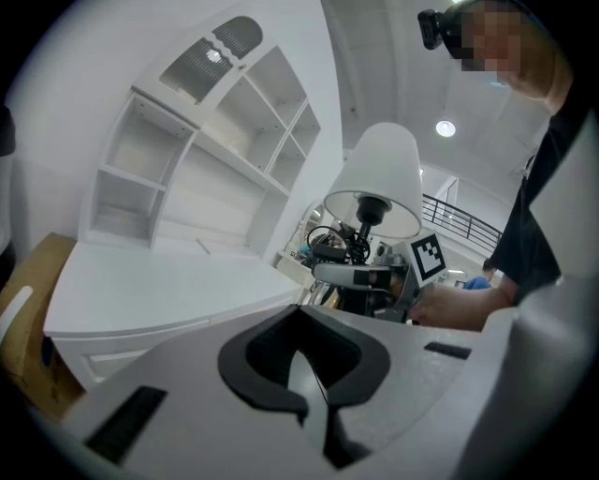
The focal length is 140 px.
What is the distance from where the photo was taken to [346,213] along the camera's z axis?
0.278 meters

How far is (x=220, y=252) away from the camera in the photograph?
2.413 ft

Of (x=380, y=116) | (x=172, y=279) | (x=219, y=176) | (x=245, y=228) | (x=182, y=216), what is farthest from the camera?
(x=380, y=116)

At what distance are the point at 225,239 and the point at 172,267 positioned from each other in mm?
522

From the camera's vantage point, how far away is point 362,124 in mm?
3477

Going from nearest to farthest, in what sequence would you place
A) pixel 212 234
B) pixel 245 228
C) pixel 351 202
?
pixel 351 202 → pixel 212 234 → pixel 245 228

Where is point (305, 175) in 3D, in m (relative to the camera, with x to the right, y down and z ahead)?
(0.065, -0.670, 1.415)

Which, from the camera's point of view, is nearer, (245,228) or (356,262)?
(356,262)

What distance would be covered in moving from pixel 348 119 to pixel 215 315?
5474 mm

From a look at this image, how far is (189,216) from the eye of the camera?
2.221 ft

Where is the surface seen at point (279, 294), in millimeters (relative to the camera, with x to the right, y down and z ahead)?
(-96, 268, 651)

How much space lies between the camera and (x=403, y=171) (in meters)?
0.154

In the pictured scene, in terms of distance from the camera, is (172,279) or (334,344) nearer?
(334,344)

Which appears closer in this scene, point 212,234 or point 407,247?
point 407,247

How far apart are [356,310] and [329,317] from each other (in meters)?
0.149

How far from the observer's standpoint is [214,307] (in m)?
0.370

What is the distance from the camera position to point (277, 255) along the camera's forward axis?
1.577 meters

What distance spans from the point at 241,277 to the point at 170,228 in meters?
0.477

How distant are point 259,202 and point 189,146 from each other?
2.291 ft

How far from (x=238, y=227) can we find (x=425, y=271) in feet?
3.468

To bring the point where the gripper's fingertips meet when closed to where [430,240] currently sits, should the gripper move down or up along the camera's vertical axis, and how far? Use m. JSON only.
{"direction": "up", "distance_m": 0.052}

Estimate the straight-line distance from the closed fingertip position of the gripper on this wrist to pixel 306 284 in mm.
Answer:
1393

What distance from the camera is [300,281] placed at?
139.1cm

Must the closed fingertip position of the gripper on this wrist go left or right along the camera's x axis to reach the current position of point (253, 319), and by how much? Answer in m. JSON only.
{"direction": "left", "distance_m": 0.038}

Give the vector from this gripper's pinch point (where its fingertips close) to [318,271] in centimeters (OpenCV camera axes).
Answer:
(1.9, -0.8, 8.7)

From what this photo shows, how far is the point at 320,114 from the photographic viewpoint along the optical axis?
3.867 feet

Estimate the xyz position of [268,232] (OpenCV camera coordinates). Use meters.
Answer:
(-0.227, -0.046, 1.010)
